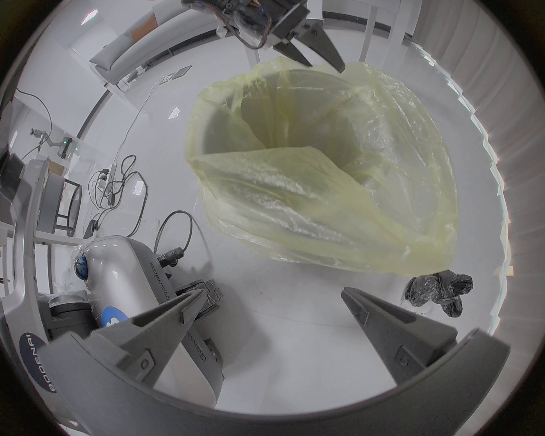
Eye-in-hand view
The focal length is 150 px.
[INFO] the point at (311, 305) to the point at (211, 256) dist (m): 0.28
[INFO] the point at (166, 291) to the point at (200, 242) dist (m): 0.20
[INFO] the point at (227, 283) to the point at (188, 275) dist (m): 0.13
[INFO] closer: the point at (311, 305) or the point at (211, 256): point at (311, 305)
